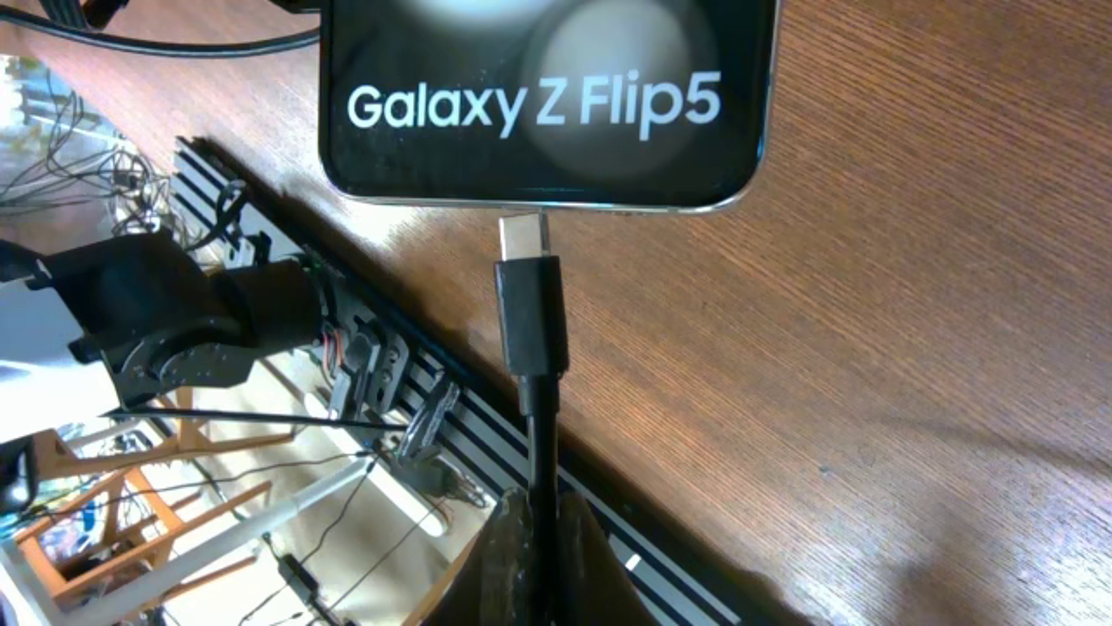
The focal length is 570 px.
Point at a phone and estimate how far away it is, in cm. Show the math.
Location: (542, 103)
Edge pixels: (320, 106), (768, 106)
Span in the image = 768 - 320 = 448 px
True span ≈ 6.9 cm
Distance from the camera = focal length * true span / span in the image = 570 * 6.9 / 448 = 8.8 cm
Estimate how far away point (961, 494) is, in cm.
24.7
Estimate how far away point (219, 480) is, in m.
2.29
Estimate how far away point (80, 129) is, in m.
2.04
